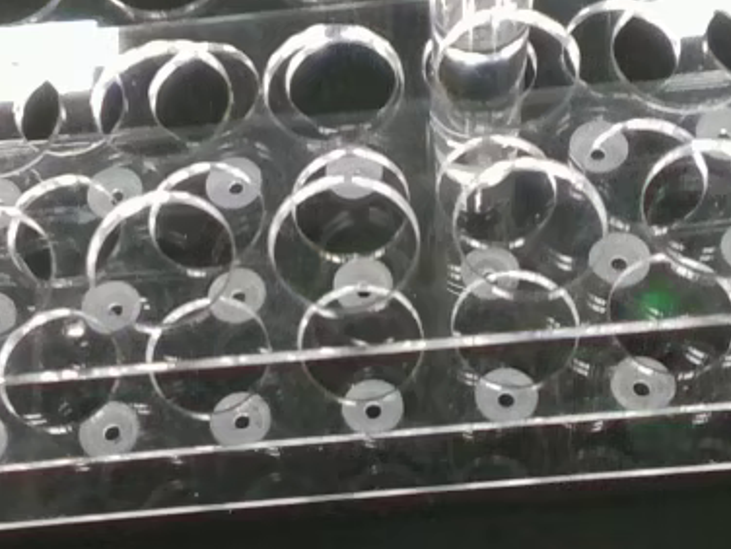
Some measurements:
<question>Given 16 cm, is the point at 352,448 nearer the camera than that? Reply YES or NO.</question>
<answer>NO.</answer>
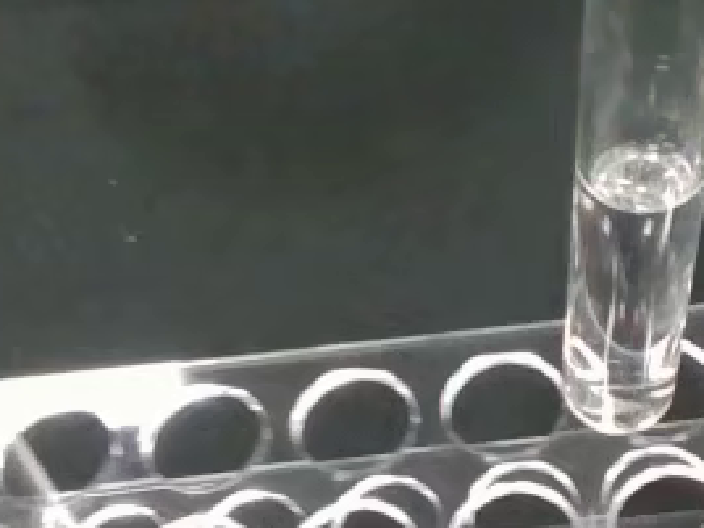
<question>Given 70 cm, is the point at 122,56 nearer the camera than that? Reply YES or NO.</question>
<answer>YES.</answer>
